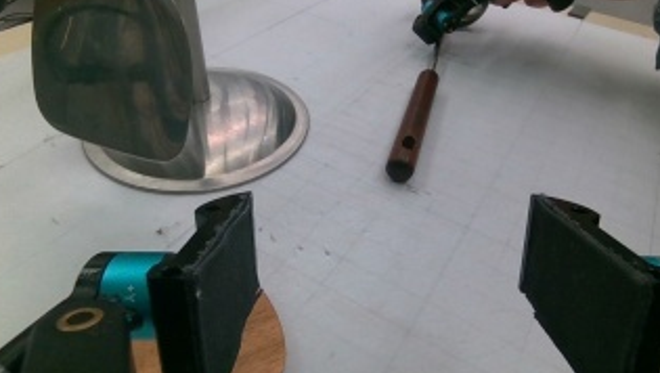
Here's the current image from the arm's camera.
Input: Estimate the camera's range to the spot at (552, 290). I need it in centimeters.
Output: 9.2
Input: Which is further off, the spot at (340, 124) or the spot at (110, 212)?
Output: spot at (340, 124)
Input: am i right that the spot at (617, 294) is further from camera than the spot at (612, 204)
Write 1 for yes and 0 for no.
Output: 0
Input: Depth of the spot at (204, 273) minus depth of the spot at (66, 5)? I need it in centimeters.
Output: -13.2
